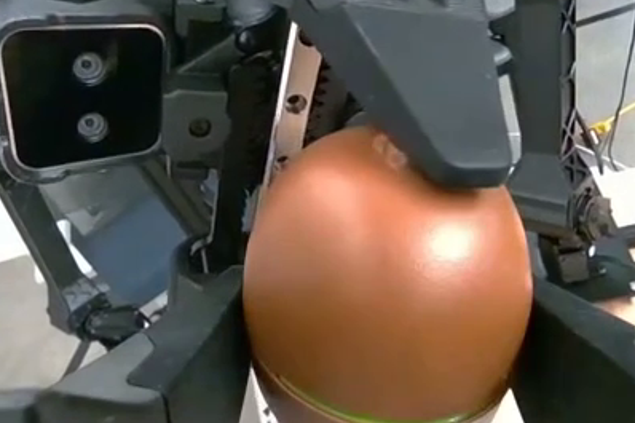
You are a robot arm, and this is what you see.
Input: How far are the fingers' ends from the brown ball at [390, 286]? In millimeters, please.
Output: 36 mm.
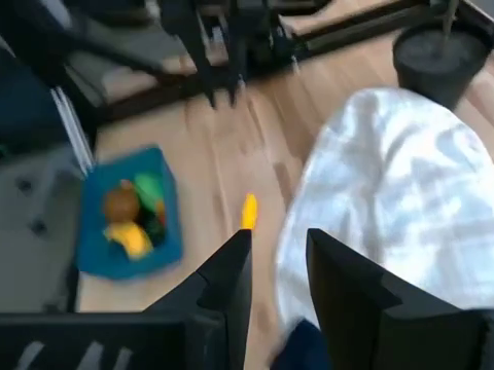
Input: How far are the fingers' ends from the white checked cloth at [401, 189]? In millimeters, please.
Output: 359 mm.
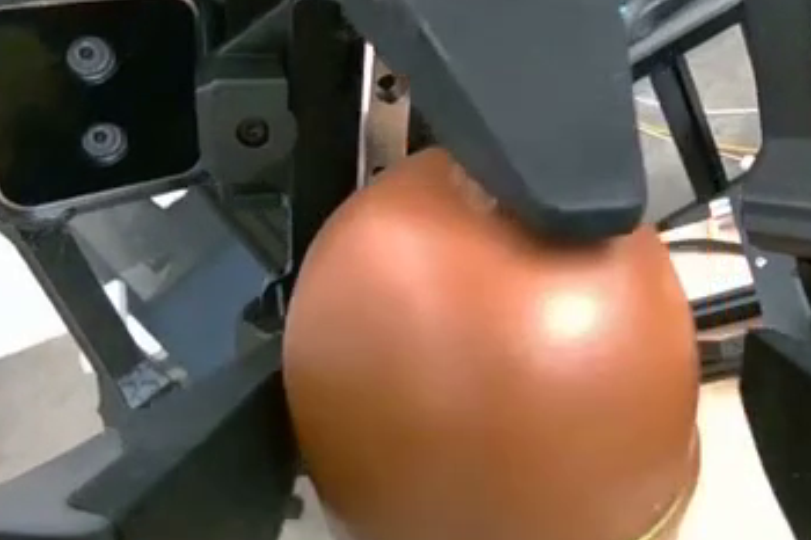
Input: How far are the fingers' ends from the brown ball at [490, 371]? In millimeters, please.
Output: 34 mm.
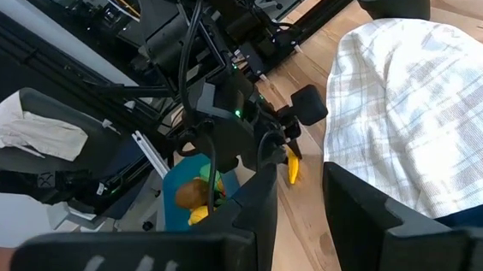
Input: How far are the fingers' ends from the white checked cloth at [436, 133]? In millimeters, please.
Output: 292 mm.
